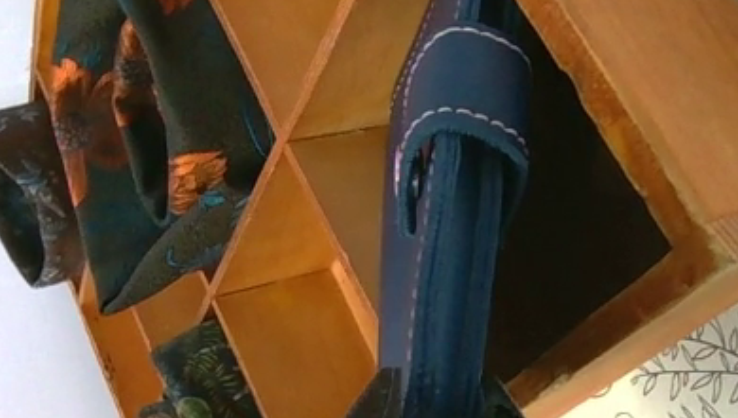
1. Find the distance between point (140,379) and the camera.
15.9 inches.
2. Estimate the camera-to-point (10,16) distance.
20.6 inches.
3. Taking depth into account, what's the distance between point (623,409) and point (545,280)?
1.8 inches.
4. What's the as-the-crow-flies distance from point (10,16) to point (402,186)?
17.9 inches.
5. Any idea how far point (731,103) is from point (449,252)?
2.1 inches.
